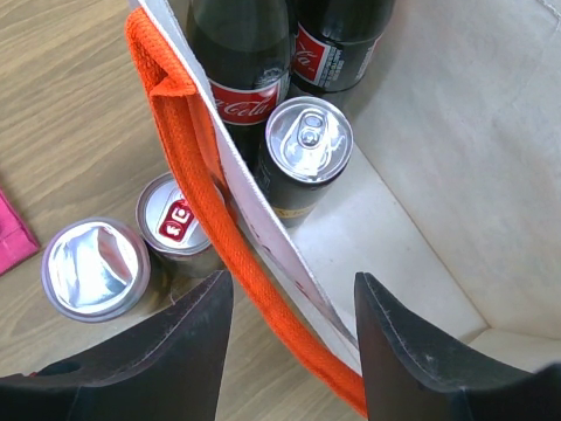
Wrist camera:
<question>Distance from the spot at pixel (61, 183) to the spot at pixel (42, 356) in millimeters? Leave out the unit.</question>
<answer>143</answer>
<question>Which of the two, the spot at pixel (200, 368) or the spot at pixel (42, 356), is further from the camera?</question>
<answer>spot at pixel (42, 356)</answer>
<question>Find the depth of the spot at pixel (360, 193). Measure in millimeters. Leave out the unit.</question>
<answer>424</answer>
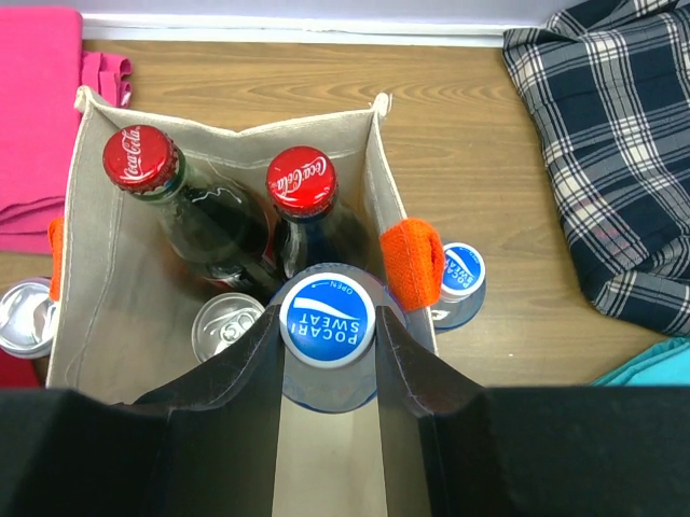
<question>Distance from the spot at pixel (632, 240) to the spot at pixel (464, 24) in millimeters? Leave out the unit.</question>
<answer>314</answer>
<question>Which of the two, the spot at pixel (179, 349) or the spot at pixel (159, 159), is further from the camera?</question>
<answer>spot at pixel (179, 349)</answer>
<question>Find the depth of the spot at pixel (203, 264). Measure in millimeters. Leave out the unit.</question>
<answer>241</answer>
